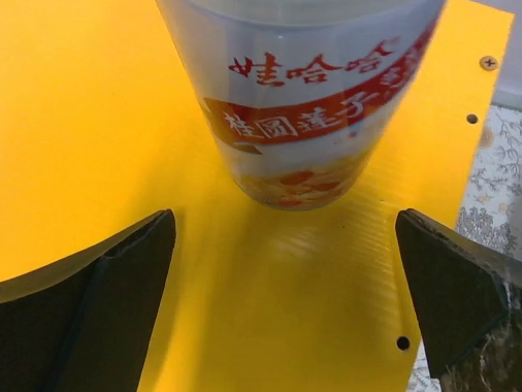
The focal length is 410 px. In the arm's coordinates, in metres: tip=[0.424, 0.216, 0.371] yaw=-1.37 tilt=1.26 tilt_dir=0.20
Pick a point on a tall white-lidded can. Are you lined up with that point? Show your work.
Tall white-lidded can: at (301, 18)
Spot straight below the gripper: (286, 218)
Gap right in the picture ≈ 0.005 m
Gap up in the picture ≈ 0.005 m
Picture right, in the arm's axes = (cos(yaw), sin(yaw)) = (cos(-1.37), sin(-1.37)) = (0.199, -0.980)
Picture up, in the arm's axes = (-sin(yaw), cos(yaw)) = (0.980, 0.199)
Move = gap right × picture right + gap up × picture up = 0.005 × (0.199, -0.980) + 0.005 × (0.980, 0.199) = (0.006, -0.004) m
New position = tip + move = (0.424, 0.216) + (0.006, -0.004) = (0.430, 0.212) m
Distance to move = √(0.006² + (-0.004)²) = 0.007 m
Lined up (within 0.02 m)? 0.007 < 0.02, so yes
